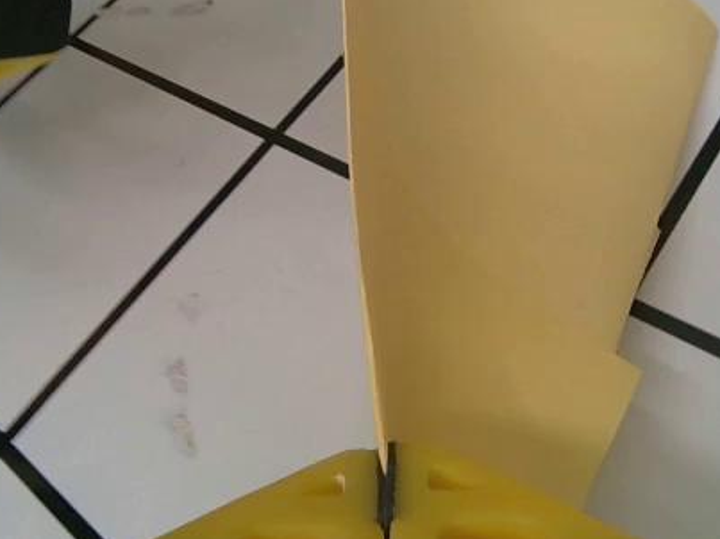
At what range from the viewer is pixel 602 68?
145mm

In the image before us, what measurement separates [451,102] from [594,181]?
3.2 centimetres

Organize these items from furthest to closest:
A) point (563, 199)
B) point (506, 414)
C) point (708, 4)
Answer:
point (708, 4) → point (563, 199) → point (506, 414)

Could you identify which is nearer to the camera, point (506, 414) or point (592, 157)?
point (506, 414)

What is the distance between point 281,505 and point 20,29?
120mm

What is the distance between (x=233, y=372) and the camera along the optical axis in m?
0.159

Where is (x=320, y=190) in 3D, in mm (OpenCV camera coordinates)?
(-10, -20, 178)

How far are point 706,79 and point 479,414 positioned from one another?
0.112 meters

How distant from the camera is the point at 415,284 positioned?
0.107 metres

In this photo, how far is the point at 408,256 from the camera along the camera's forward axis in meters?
0.108

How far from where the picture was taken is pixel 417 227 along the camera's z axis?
0.112 metres

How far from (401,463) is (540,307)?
44mm

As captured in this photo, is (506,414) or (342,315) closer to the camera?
(506,414)

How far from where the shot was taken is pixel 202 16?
22.7 centimetres

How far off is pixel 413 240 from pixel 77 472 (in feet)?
0.319

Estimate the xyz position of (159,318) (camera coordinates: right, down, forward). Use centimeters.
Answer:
(-4.8, 1.2, 17.2)

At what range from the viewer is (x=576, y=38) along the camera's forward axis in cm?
14.6

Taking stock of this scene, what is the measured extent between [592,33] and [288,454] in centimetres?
11.0

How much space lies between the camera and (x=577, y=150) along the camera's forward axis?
5.31 inches

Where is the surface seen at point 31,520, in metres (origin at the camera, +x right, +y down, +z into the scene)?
(-0.070, 0.053, 0.154)

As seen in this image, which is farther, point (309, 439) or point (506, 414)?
point (309, 439)

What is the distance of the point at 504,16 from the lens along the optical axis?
14.4 cm

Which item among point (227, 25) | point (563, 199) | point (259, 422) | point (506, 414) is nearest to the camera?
point (506, 414)
